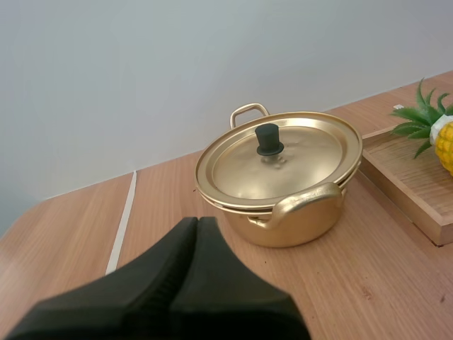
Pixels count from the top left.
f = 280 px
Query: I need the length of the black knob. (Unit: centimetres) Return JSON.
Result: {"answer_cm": 3.2}
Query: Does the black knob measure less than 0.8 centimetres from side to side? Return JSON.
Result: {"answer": false}
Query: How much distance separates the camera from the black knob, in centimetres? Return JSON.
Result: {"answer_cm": 26.7}
